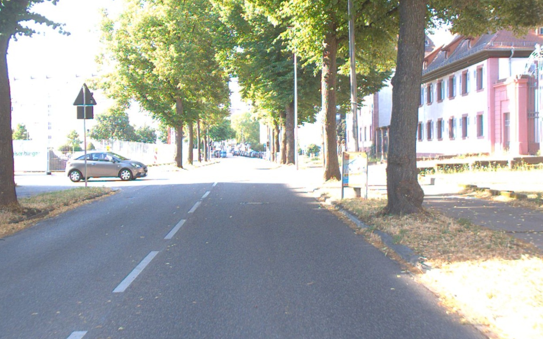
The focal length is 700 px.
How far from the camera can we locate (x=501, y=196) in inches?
687

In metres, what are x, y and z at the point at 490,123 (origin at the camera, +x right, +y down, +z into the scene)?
(13.88, -2.75, 44.14)

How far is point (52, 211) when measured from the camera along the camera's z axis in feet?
55.7

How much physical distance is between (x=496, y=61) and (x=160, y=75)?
2171cm

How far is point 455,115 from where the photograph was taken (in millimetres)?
51583

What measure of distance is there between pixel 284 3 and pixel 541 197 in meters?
12.5

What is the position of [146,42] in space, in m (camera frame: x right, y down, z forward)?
(-8.73, -8.47, 48.33)

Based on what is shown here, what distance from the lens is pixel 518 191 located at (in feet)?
64.1

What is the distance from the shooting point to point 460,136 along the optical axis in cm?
5063

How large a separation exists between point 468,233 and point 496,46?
1397 inches

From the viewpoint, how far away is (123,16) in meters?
49.0

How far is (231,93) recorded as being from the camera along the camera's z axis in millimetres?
79221

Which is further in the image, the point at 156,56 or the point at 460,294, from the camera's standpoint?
the point at 156,56

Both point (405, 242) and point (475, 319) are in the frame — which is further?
point (405, 242)

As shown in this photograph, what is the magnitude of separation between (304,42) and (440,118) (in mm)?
33825

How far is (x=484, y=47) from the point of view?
43.3m

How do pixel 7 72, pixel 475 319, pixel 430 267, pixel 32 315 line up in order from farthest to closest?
1. pixel 7 72
2. pixel 430 267
3. pixel 32 315
4. pixel 475 319

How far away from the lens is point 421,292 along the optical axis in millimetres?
7340

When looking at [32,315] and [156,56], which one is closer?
[32,315]

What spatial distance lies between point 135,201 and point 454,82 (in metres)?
36.4

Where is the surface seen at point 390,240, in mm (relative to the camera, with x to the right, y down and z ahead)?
(1840, 1034, 10838)

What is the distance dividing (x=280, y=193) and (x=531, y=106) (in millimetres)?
23647

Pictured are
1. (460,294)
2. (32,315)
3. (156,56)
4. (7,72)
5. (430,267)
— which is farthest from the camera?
(156,56)
